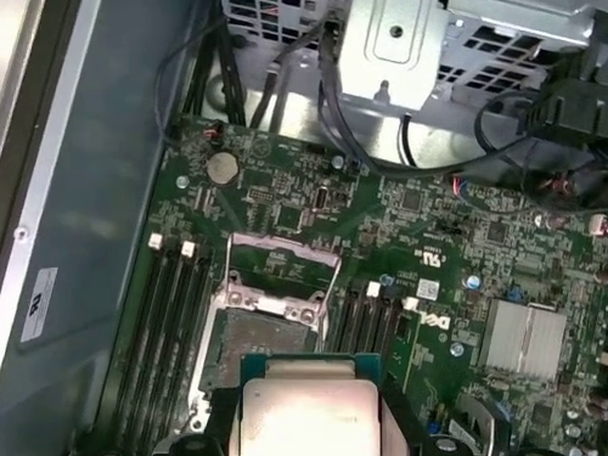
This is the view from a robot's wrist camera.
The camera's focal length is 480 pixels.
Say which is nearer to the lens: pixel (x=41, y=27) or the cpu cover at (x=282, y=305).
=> pixel (x=41, y=27)
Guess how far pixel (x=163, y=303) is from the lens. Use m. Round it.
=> 0.30 m
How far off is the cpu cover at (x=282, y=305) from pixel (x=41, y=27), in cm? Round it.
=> 20 cm
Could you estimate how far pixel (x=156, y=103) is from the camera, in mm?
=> 270 mm
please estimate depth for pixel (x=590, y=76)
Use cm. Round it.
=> 25 cm
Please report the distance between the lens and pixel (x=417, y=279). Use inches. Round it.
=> 12 in
